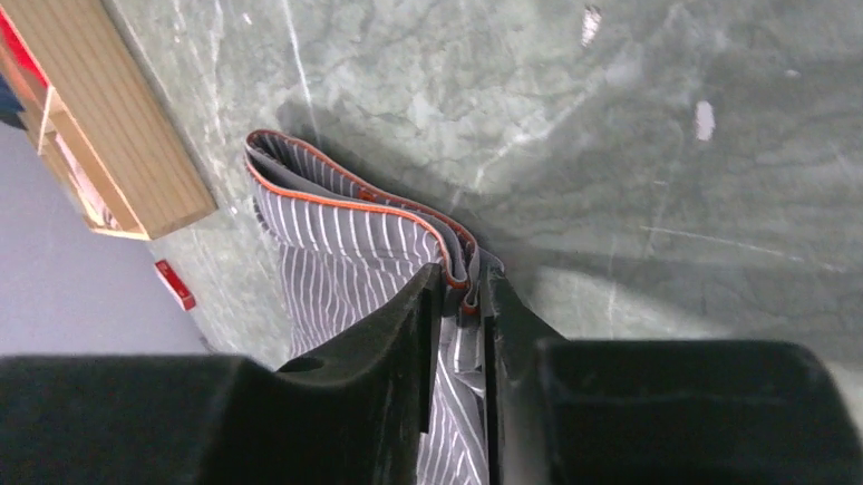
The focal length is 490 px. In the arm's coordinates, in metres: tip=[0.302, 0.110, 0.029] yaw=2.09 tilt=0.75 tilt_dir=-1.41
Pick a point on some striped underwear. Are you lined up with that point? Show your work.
Striped underwear: pixel (356, 234)
Where the gripper would land if lowered vertically: (503, 245)
Gap right in the image ≈ -0.060 m
Gap up in the image ≈ -0.016 m, ignoring height (the point only appears above the landing spot because of the viewpoint)
Image right, in the arm's axes = (cos(yaw), sin(yaw)) = (cos(2.09), sin(2.09)) = (-0.496, 0.868)
Image up, in the arm's axes = (-sin(yaw), cos(yaw)) = (-0.868, -0.496)
Move = gap right * image right + gap up * image up = -0.060 * (-0.496, 0.868) + (-0.016) * (-0.868, -0.496) = (0.044, -0.044) m
Goal = tip + move = (0.302, 0.110) + (0.044, -0.044) = (0.346, 0.066) m
Distance to move = sqrt(0.044^2 + (-0.044)^2) = 0.062 m
Lined up (within 0.02 m)? 0.062 >= 0.02, so no
